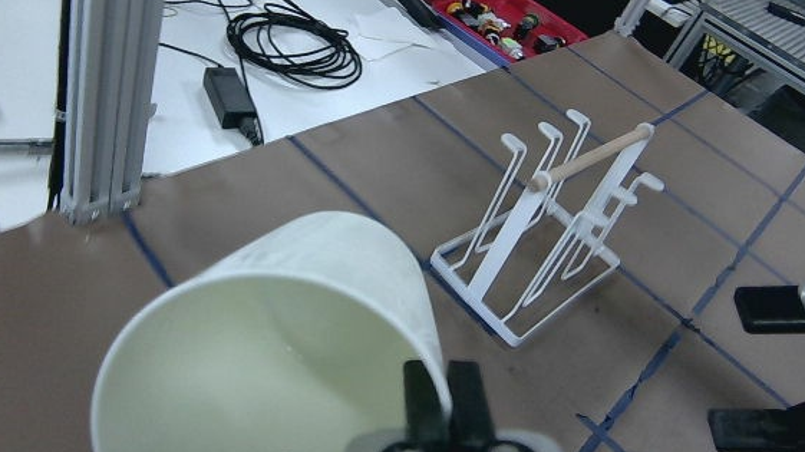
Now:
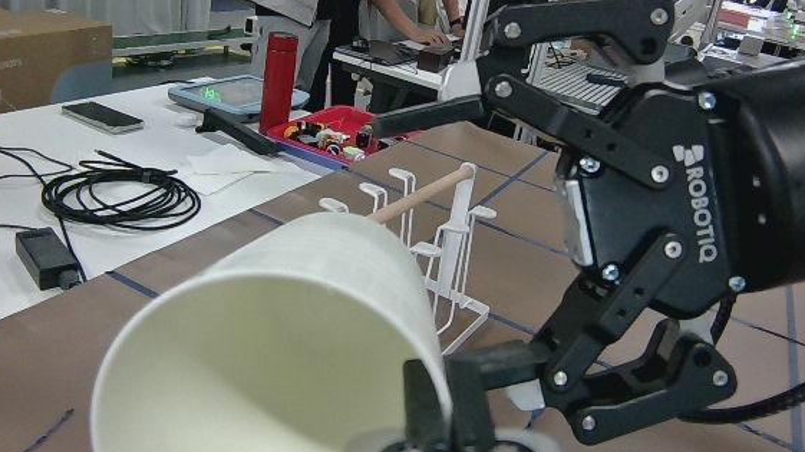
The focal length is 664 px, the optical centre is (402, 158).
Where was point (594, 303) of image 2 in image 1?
moved
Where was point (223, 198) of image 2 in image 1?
[383, 68]
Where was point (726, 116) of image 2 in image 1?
moved
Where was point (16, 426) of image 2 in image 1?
hidden
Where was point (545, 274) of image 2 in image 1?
[679, 236]
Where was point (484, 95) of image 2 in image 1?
moved
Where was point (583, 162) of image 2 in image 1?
moved
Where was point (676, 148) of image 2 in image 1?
out of view
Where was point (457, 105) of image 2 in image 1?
moved
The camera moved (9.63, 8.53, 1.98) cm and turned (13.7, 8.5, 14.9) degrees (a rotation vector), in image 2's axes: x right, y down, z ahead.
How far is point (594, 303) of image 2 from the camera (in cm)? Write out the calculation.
In image 1: it moved, so can't triangulate
Depth by eye: about 22.2 cm
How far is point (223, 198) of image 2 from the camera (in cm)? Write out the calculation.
In image 1: (383, 68)
Lens distortion: small
With the camera's turn undone = (383, 68) rotated by (-13.7, -8.5, -14.9) degrees = (282, 247)
Disparity in x = 282 - 223 = 59 px
Pixels from centre = 282 - 402 = -120 px
Depth = (focal length * move right - pixels from centre * move ahead) / disparity = (664 * 9.63 - (-120) * 1.98) / 59 = (6394.32 - (-237.6)) / 59 = 6631.92 / 59 = 112.4 cm
